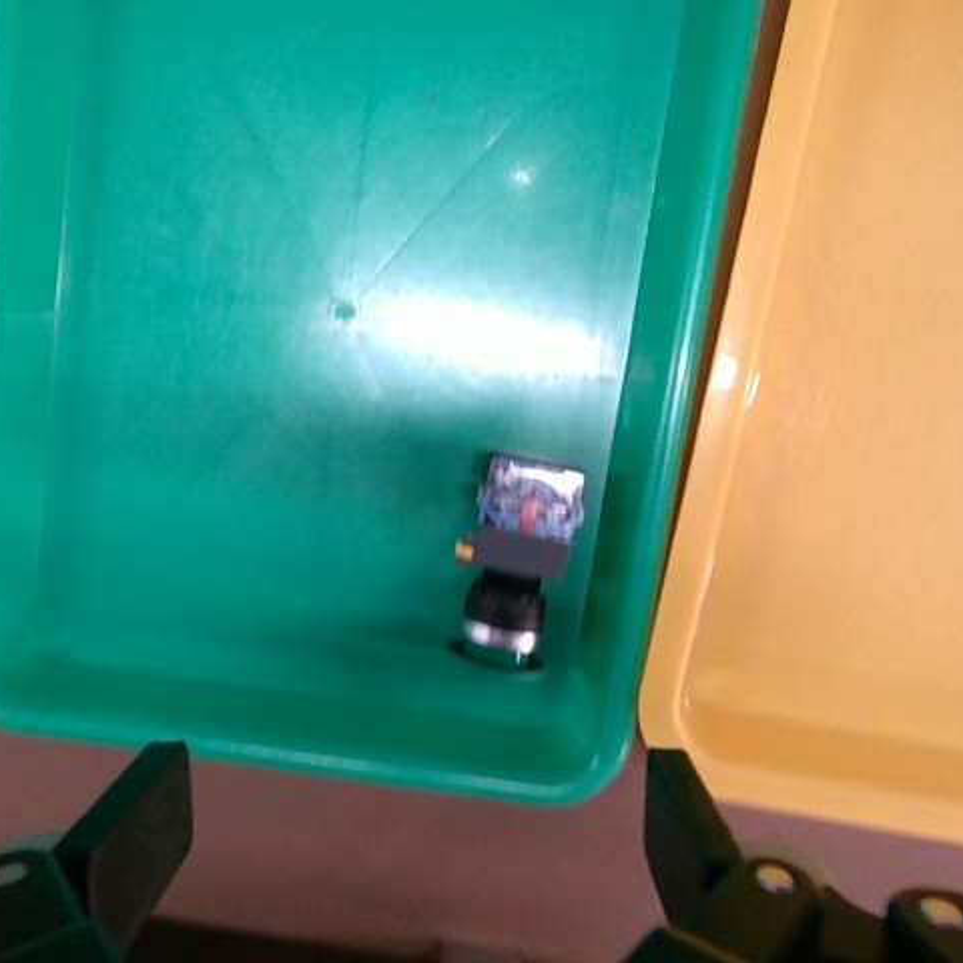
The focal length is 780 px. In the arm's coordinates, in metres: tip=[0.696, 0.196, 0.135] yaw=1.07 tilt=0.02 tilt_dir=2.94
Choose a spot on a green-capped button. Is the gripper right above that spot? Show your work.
Green-capped button: at (516, 546)
Going straight down, the gripper lands at: (448, 607)
Gap right in the picture ≈ 0.025 m
Gap up in the picture ≈ 0.029 m
Picture right, in the arm's axes = (cos(yaw), sin(yaw)) = (cos(1.07), sin(1.07)) = (0.480, 0.877)
Picture up, in the arm's axes = (-sin(yaw), cos(yaw)) = (-0.877, 0.480)
Move = gap right · picture right + gap up · picture up = 0.025 · (0.480, 0.877) + 0.029 · (-0.877, 0.480) = (-0.013, 0.036) m
Goal = tip + move = (0.696, 0.196) + (-0.013, 0.036) = (0.683, 0.232) m
Distance to move = √((-0.013)² + 0.036²) = 0.038 m
Lined up (within 0.02 m)? 0.038 ≥ 0.02, so no
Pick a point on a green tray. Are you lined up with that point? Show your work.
Green tray: at (233, 404)
Going straight down, the gripper lands at: (448, 607)
Gap right in the picture ≈ -0.079 m
Gap up in the picture ≈ 0.079 m
Picture right, in the arm's axes = (cos(yaw), sin(yaw)) = (cos(1.07), sin(1.07)) = (0.480, 0.877)
Picture up, in the arm's axes = (-sin(yaw), cos(yaw)) = (-0.877, 0.480)
Move = gap right · picture right + gap up · picture up = -0.079 · (0.480, 0.877) + 0.079 · (-0.877, 0.480) = (-0.107, -0.031) m
Goal = tip + move = (0.696, 0.196) + (-0.107, -0.031) = (0.589, 0.165) m
Distance to move = √((-0.107)² + (-0.031)²) = 0.111 m
Lined up (within 0.02 m)? 0.111 ≥ 0.02, so no
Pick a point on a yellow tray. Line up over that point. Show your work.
Yellow tray: at (913, 404)
Going straight down, the gripper lands at: (448, 607)
Gap right in the picture ≈ 0.175 m
Gap up in the picture ≈ 0.076 m
Picture right, in the arm's axes = (cos(yaw), sin(yaw)) = (cos(1.07), sin(1.07)) = (0.480, 0.877)
Picture up, in the arm's axes = (-sin(yaw), cos(yaw)) = (-0.877, 0.480)
Move = gap right · picture right + gap up · picture up = 0.175 · (0.480, 0.877) + 0.076 · (-0.877, 0.480) = (0.017, 0.190) m
Goal = tip + move = (0.696, 0.196) + (0.017, 0.190) = (0.713, 0.386) m
Distance to move = √(0.017² + 0.190²) = 0.191 m
Already lined up (within 0.02 m)? 0.191 ≥ 0.02, so no
